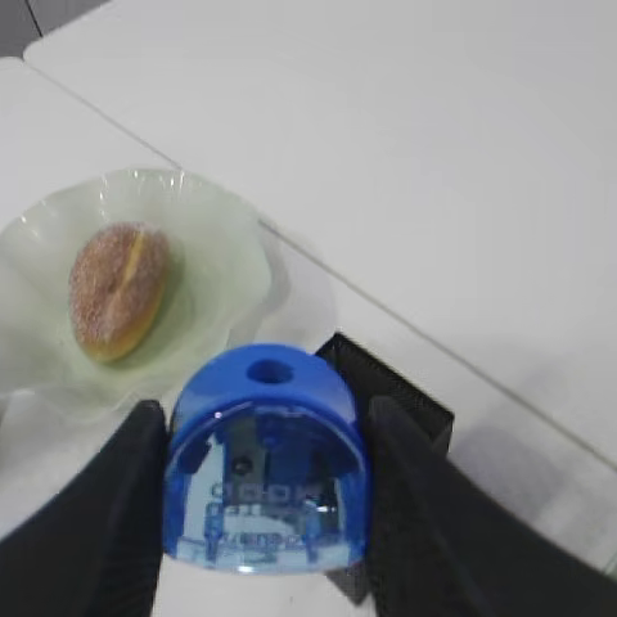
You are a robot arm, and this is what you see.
[request] Set the gripper width for the blue pencil sharpener @ (266, 472): how wide is it? Answer in cm. Use a full sentence.
[reply] The breadth of the blue pencil sharpener @ (266, 472) is about 3.3cm.
